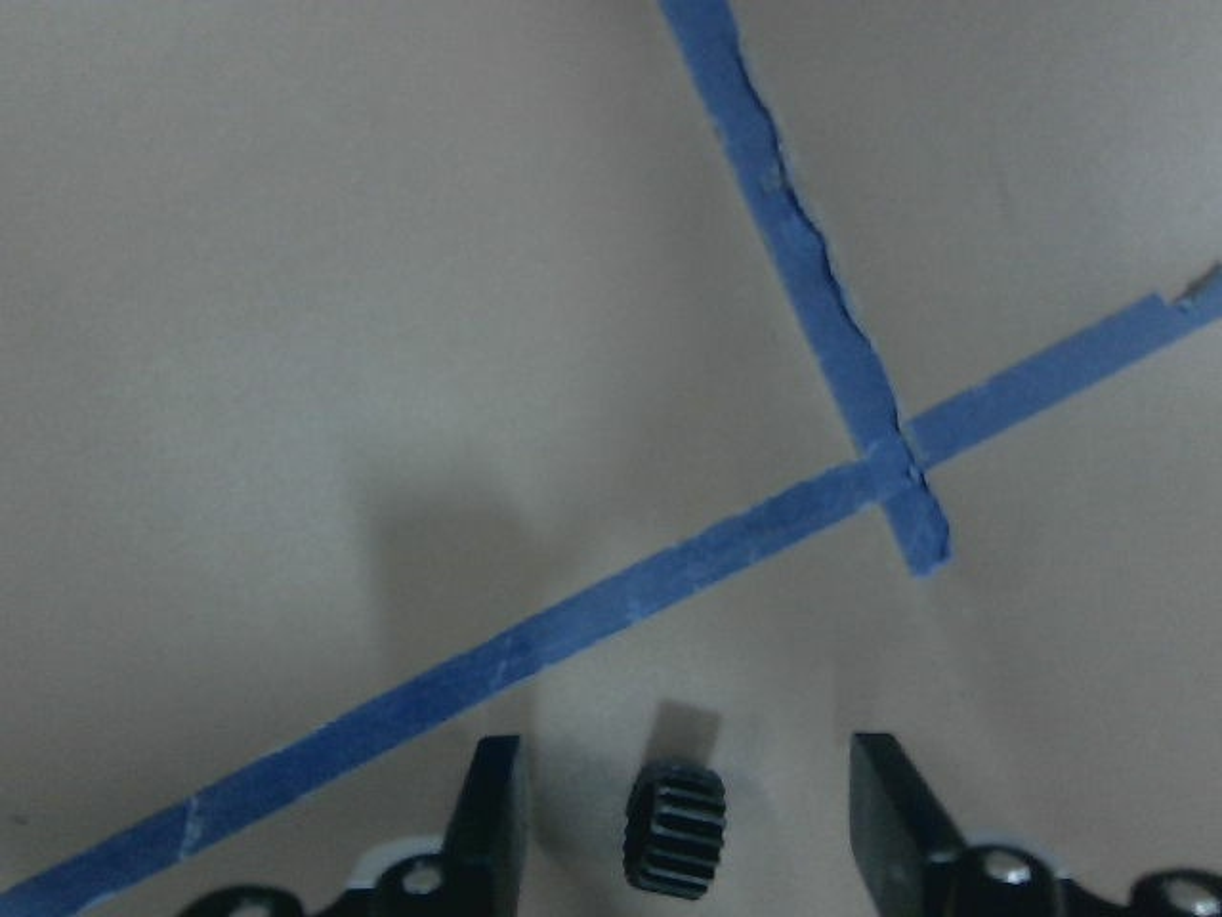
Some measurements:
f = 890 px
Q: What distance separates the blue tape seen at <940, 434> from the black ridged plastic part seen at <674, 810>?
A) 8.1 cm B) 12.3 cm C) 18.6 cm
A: A) 8.1 cm
